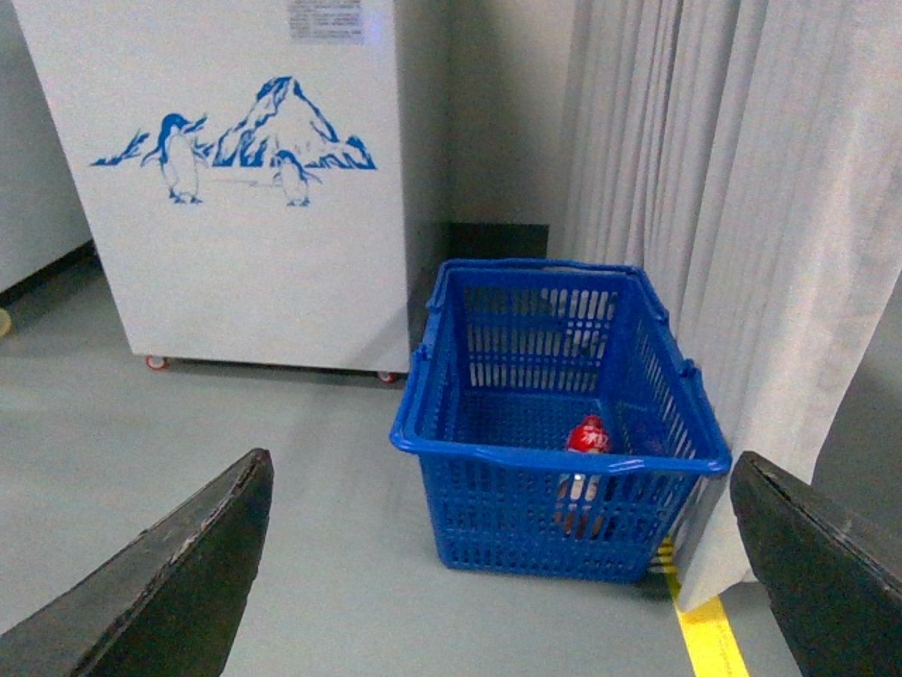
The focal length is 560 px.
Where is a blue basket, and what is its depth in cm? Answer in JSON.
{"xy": [533, 346], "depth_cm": 88.1}
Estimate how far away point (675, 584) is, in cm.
67.1
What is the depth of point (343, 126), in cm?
73.7
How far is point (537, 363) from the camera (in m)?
0.89
